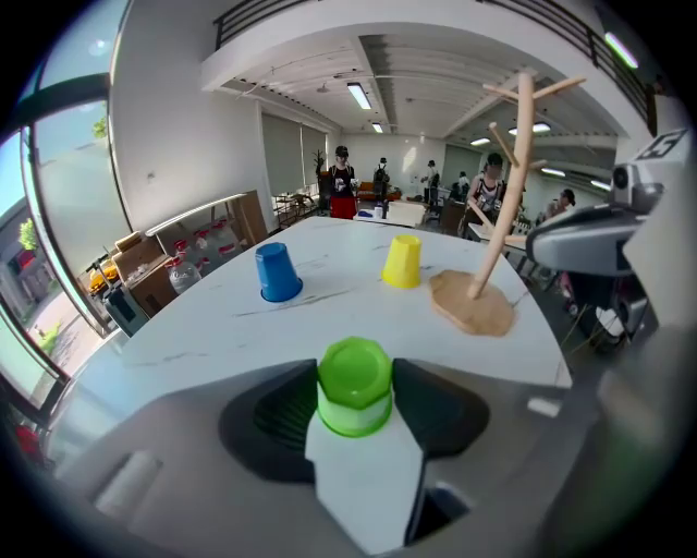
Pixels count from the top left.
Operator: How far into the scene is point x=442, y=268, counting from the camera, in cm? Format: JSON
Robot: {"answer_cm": 33.7}
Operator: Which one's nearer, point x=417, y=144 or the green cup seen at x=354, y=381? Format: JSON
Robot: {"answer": "green cup seen at x=354, y=381"}
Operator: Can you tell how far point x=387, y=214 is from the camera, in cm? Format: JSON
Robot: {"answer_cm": 156.8}
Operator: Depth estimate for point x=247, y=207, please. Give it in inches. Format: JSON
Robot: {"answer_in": 96.4}
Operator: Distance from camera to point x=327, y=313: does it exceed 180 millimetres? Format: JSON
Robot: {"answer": true}
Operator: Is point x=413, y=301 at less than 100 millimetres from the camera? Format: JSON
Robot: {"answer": false}
